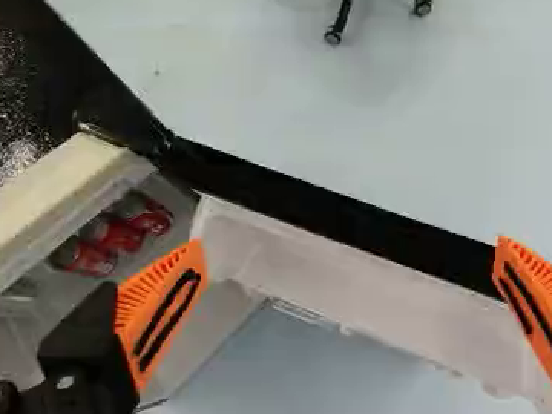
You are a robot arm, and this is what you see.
[request] Which is farther from the spot the photo was taken from, pixel (97, 345) or pixel (8, 364)? Reply in plain English.
[reply] Of the pair pixel (97, 345) and pixel (8, 364), the one farther out is pixel (8, 364).
[request] Say the depth of pixel (239, 396). [meters] Reply in plain English.
[reply] Measured from the camera, pixel (239, 396) is 1.021 m away.
[request] So how far away from us is pixel (376, 34) in this picture in meters? Reply in plain English.
[reply] Pixel (376, 34) appears at a camera distance of 1.320 m.
[request] What's the range from the camera to pixel (287, 195) in meters? Reply in plain English.
[reply] The distance from the camera to pixel (287, 195) is 0.309 m.
[request] Of pixel (394, 2) and pixel (89, 394), is the latter farther from the camera?
[reply] No
[request] How far apart, point to point, are pixel (376, 34) and pixel (239, 396) in meters? Reply in plain English.
[reply] Taking depth into account, pixel (376, 34) and pixel (239, 396) are 1.274 m apart.
